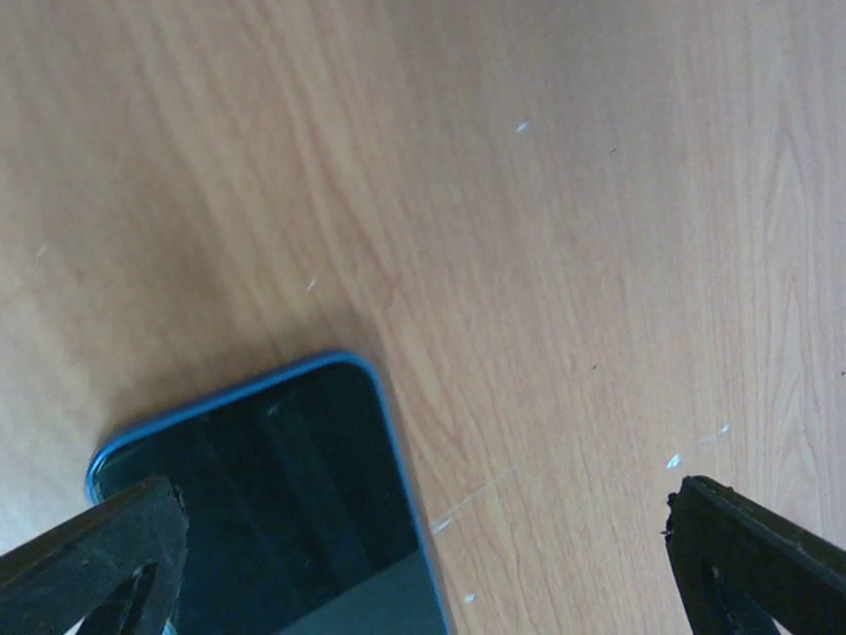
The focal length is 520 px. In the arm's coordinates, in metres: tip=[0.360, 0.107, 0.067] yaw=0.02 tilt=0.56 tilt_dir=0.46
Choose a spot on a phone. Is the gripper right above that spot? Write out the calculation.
Phone: at (284, 509)
Where the gripper would land: (336, 419)
Gap right in the image ~ -0.014 m
Gap up in the image ~ -0.024 m
Image right, in the arm's axes = (cos(yaw), sin(yaw)) = (cos(0.02), sin(0.02)) = (1.000, 0.020)
Image up, in the arm's axes = (-sin(yaw), cos(yaw)) = (-0.020, 1.000)
Move = gap right * image right + gap up * image up = -0.014 * (1.000, 0.020) + (-0.024) * (-0.020, 1.000) = (-0.014, -0.024) m
New position = tip + move = (0.360, 0.107) + (-0.014, -0.024) = (0.346, 0.083) m
Length of the move = sqrt((-0.014)**2 + (-0.024)**2) = 0.028 m
Lined up (within 0.02 m)? 0.028 >= 0.02, so no
